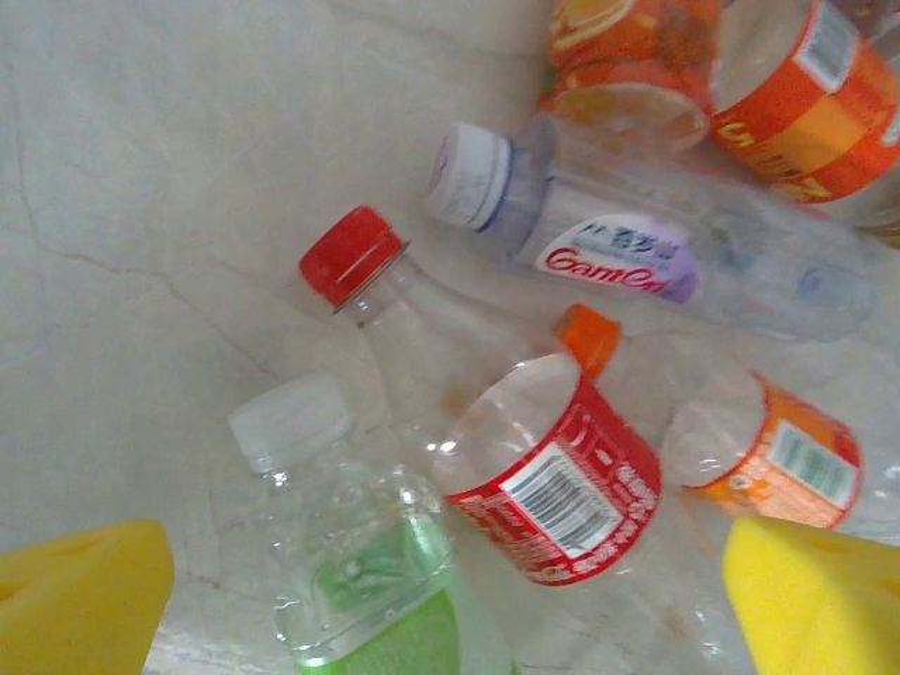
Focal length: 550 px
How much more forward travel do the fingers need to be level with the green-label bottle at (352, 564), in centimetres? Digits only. 4.5
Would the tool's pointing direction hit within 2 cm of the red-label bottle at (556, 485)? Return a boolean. false
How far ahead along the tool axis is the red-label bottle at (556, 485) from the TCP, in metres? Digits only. 0.054
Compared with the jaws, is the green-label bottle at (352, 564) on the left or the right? left
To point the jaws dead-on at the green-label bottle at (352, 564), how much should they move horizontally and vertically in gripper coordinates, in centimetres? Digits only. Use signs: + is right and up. [-2.6, -5.5]
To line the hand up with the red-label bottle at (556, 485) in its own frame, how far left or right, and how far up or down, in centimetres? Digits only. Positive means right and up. [3.2, -3.3]
